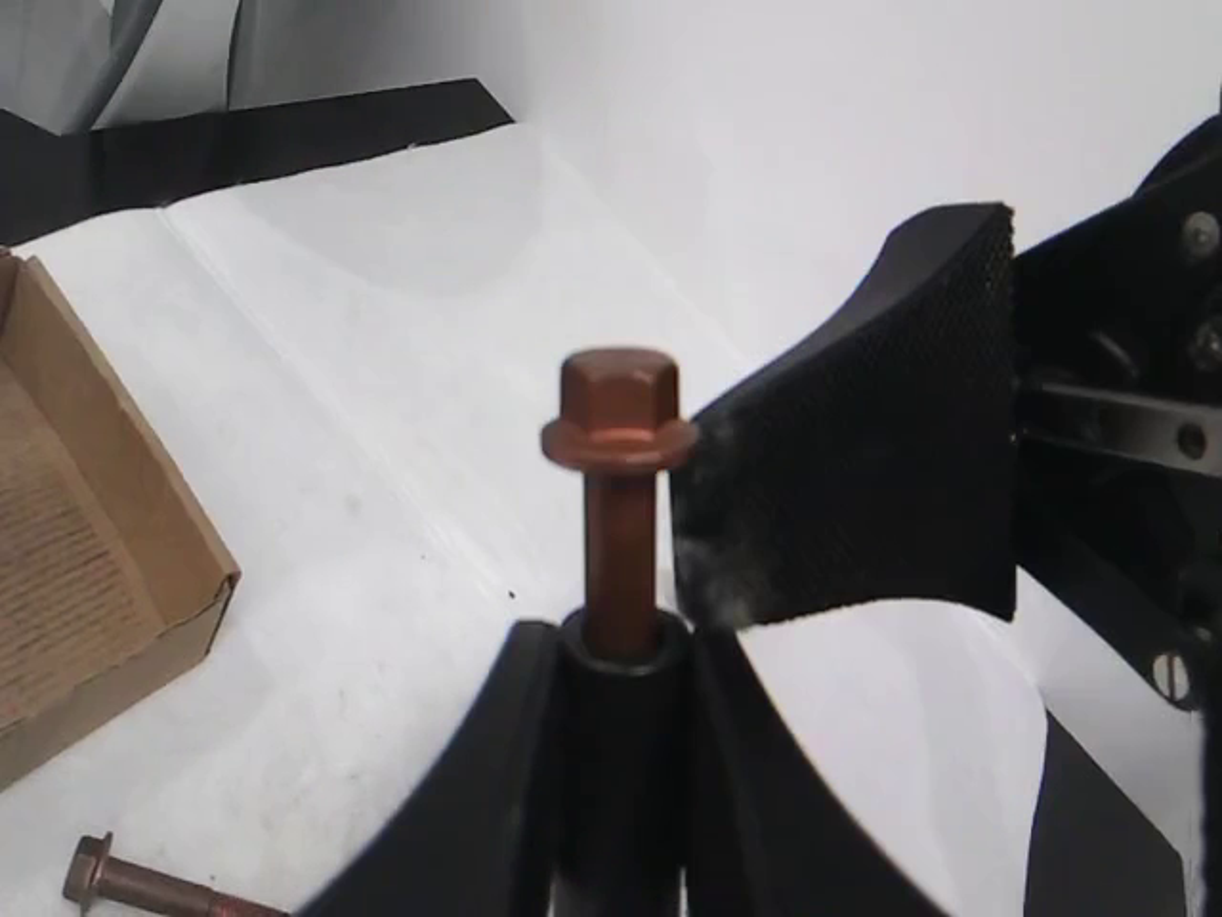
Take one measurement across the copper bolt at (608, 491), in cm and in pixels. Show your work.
True size ≈ 3.1 cm
Endpoints: (582, 635), (635, 349)
Size in the image = √((635 - 582)² + (635 - 349)²) = 291 px
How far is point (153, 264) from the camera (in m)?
0.40
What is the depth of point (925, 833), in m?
0.43
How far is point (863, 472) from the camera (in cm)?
11.4
